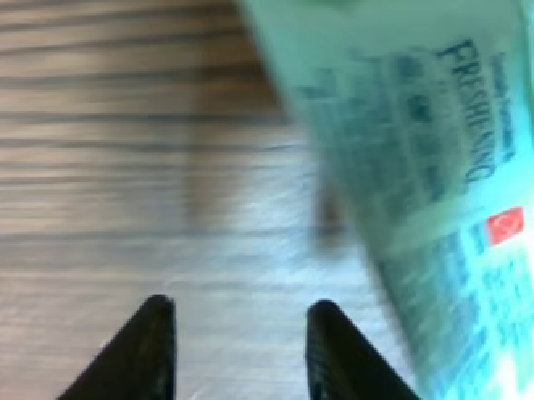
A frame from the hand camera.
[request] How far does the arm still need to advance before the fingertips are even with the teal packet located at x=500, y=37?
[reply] 8 millimeters
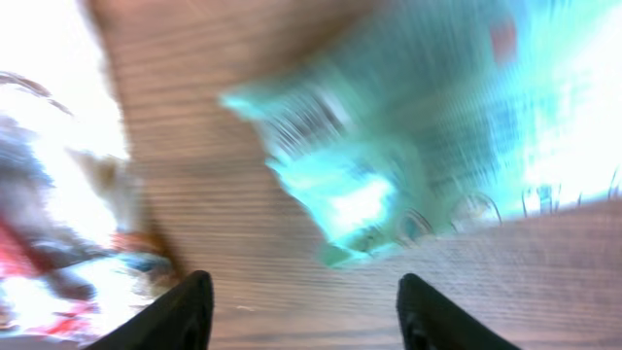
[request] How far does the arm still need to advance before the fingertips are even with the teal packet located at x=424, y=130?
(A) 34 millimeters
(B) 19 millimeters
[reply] A
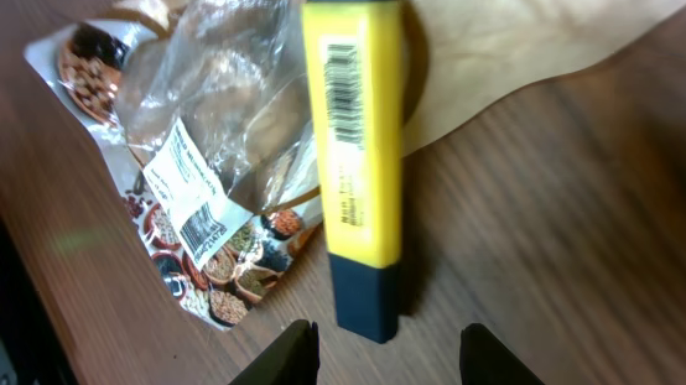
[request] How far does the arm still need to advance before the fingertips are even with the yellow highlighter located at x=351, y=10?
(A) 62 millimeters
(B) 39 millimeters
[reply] B
